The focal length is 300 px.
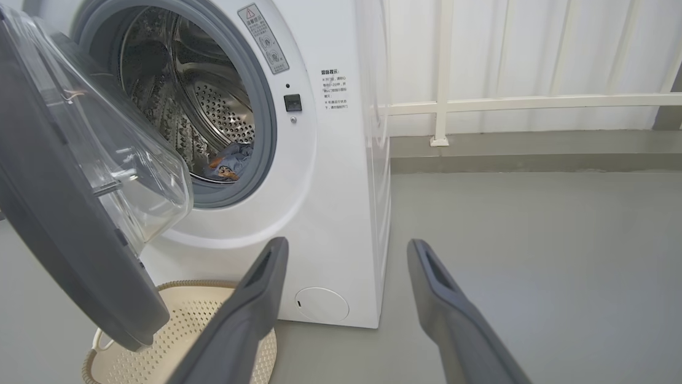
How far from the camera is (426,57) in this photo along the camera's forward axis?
3.424ft

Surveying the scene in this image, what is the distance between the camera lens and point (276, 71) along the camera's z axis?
0.38 m

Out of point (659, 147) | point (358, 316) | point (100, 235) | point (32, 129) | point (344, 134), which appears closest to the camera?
point (32, 129)

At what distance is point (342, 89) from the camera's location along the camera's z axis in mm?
358

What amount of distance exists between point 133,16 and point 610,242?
41.34 inches

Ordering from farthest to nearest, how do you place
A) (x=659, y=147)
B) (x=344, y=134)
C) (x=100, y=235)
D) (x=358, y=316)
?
1. (x=659, y=147)
2. (x=358, y=316)
3. (x=344, y=134)
4. (x=100, y=235)

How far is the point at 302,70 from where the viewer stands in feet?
1.21

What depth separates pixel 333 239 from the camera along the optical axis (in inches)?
18.42

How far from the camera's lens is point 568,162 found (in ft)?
3.22

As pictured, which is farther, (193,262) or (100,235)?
(193,262)

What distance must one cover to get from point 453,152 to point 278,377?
0.88 meters

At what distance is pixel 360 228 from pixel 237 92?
460 millimetres

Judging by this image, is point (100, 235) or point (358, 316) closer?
point (100, 235)

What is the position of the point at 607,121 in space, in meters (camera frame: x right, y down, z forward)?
(0.971, -0.258, 1.063)

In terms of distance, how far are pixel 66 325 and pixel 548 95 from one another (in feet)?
5.16

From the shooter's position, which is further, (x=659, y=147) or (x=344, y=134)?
(x=659, y=147)

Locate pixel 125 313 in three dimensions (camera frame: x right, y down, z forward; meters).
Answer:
(-0.157, 0.089, 0.212)

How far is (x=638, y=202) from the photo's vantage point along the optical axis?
2.636ft

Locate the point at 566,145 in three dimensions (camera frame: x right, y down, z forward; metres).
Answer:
(0.772, -0.160, 1.011)

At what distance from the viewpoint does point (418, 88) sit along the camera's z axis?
1.09 metres

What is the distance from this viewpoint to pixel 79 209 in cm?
18.0

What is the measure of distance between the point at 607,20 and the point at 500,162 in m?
0.54

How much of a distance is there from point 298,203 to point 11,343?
0.82 meters
